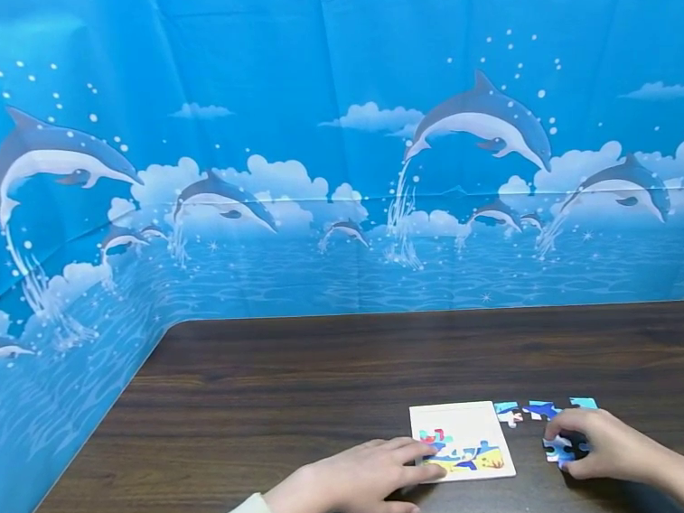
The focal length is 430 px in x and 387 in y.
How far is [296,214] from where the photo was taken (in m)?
0.664

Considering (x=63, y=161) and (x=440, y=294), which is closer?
(x=63, y=161)

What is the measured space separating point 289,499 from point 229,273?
44.1 cm

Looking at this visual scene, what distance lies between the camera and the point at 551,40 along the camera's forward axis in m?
0.483

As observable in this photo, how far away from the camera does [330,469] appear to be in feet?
1.349

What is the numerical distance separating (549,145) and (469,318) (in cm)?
33.2

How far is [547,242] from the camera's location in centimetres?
63.3

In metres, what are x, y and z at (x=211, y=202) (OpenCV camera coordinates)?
(-0.196, -0.092, 0.671)

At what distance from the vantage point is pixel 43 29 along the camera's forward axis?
1.714ft

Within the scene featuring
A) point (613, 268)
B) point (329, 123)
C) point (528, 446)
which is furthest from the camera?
point (613, 268)

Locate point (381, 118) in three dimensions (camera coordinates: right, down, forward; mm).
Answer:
(53, -204, 564)

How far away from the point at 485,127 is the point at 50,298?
0.610 metres

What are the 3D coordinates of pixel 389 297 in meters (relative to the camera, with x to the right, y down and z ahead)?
(0.082, 0.080, 0.734)

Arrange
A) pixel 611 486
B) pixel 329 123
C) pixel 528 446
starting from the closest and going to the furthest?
pixel 611 486 → pixel 528 446 → pixel 329 123

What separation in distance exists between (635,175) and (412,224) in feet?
1.050

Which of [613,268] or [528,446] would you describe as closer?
[528,446]

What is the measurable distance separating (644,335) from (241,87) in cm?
69.7

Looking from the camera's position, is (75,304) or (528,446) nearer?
(528,446)

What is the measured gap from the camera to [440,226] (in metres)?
0.646

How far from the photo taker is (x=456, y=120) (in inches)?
21.88

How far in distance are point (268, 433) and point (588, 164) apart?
584 mm

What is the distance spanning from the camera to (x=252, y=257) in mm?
718

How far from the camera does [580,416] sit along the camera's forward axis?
431mm
